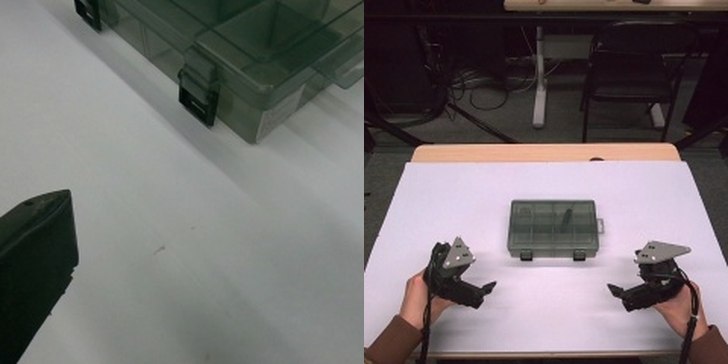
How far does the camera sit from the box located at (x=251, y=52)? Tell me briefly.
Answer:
Somewhere near 15.9 cm.
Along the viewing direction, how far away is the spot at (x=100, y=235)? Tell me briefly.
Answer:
The spot at (x=100, y=235) sits about 16.3 cm away.
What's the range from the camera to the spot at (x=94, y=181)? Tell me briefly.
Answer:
It's 17.9 cm away.
